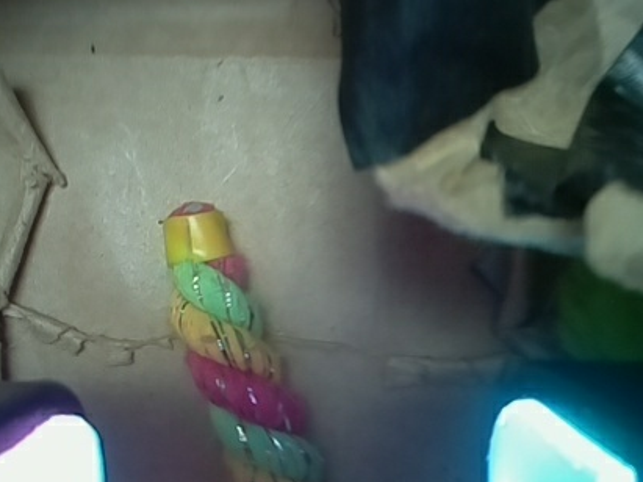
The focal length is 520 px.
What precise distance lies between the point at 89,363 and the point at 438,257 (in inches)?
3.10

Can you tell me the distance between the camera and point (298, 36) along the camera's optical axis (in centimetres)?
11.4

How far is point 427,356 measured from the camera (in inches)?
4.43

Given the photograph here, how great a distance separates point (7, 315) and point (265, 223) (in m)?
0.060

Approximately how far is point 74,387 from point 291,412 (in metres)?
0.048

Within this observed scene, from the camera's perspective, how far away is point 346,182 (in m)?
0.113

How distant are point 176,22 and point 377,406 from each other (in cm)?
9.5

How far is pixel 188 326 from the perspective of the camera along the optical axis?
0.096 m

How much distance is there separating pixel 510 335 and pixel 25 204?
0.108 m

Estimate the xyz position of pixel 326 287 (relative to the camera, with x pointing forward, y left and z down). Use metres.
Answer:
(0.112, -0.001, 0.010)

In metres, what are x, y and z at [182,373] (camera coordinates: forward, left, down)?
(0.108, 0.030, 0.028)

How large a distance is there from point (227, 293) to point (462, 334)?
0.051 meters

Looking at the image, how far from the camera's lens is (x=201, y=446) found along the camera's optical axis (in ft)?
0.353

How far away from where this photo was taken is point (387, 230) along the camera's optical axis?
113mm

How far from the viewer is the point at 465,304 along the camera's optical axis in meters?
0.114

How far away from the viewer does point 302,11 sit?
4.47 inches

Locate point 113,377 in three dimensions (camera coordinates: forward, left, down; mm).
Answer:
(107, 44, 30)

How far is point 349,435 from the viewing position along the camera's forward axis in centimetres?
11.0
